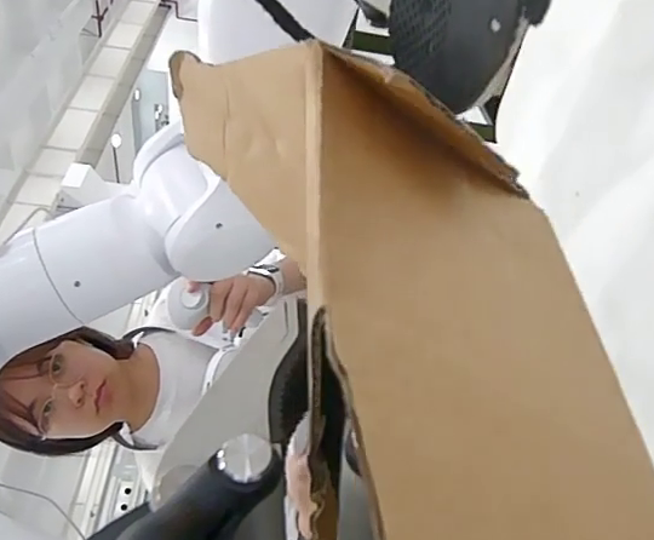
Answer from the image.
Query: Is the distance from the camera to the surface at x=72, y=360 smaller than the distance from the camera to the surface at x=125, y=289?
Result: nope
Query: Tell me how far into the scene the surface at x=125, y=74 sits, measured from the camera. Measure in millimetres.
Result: 5889 millimeters
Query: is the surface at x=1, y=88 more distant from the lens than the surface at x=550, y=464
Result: yep
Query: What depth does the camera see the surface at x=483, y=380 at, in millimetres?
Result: 77 millimeters
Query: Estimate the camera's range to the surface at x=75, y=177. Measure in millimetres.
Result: 5340 millimeters
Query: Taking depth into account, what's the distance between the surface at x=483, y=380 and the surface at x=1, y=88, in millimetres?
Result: 6120 millimeters
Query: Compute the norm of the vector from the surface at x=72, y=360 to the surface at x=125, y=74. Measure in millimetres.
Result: 5764 millimeters
